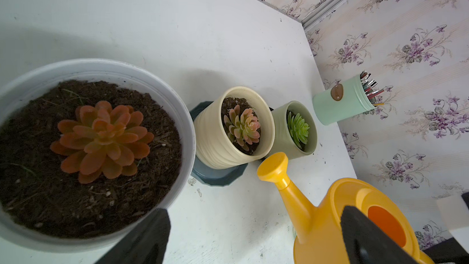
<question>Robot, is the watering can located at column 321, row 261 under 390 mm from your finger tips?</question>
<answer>yep</answer>
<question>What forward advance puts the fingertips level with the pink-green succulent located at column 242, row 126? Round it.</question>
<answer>For the fingertips to be even with the pink-green succulent located at column 242, row 126, the arm must advance 18 cm.</answer>
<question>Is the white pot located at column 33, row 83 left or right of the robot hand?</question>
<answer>Aligning the TCP with the white pot located at column 33, row 83 requires a shift to the left.</answer>
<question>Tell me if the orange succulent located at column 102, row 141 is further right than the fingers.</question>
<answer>nope</answer>
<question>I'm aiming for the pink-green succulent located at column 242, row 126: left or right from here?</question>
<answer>From the hand's current position, the pink-green succulent located at column 242, row 126 is to the left.</answer>
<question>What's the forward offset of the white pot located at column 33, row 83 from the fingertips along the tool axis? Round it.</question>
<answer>Depth-wise, along the approach, the white pot located at column 33, row 83 lies in front of the fingers by 6 cm.</answer>
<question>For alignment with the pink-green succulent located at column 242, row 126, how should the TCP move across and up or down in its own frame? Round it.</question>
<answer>The alignment correction needed for the pink-green succulent located at column 242, row 126 in the end effector's frame is 2 cm to the left and 6 cm down.</answer>
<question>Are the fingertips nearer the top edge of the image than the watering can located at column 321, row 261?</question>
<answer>Yep.</answer>
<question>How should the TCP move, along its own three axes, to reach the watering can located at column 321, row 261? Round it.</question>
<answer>In the end effector's own frame, reaching the watering can located at column 321, row 261 takes a move of 7 cm to the right, 15 cm down and 5 cm forward.</answer>
